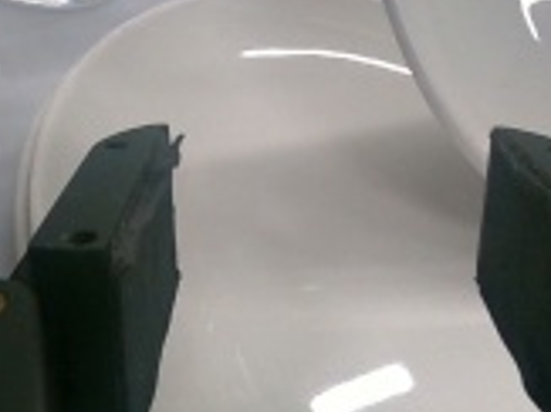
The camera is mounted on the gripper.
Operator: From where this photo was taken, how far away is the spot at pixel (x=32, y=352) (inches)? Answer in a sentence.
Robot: From the lens, the spot at pixel (x=32, y=352) is about 2.4 inches away.
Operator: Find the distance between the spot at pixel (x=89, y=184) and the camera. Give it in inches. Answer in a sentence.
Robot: The spot at pixel (x=89, y=184) has a depth from the camera of 3.4 inches.
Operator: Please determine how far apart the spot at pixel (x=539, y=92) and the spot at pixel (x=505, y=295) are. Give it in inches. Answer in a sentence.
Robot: A straight line from the spot at pixel (x=539, y=92) to the spot at pixel (x=505, y=295) would be 4.1 inches long.
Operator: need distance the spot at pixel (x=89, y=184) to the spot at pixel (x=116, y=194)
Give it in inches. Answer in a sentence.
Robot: Measured in 3D, the distance from the spot at pixel (x=89, y=184) to the spot at pixel (x=116, y=194) is 0.2 inches.
